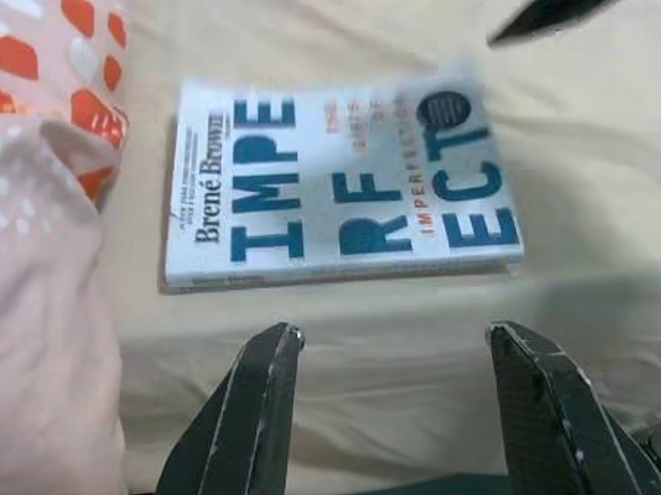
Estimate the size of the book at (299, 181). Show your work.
Physical span: about 19.0 cm
Edges: (172, 185), (505, 177)
Span in the image = sqrt((505 - 172)^2 + (185 - 177)^2) = 333 px
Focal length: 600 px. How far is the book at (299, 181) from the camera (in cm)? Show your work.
Distance = focal length * physical span / span in the image = 600 * 19.0 / 333 = 34.2 cm
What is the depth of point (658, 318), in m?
0.355
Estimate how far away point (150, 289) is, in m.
0.314
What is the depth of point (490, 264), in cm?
33.7
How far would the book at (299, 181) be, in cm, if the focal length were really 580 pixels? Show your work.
Distance = focal length * physical span / span in the image = 580 * 19.0 / 333 = 33.1 cm
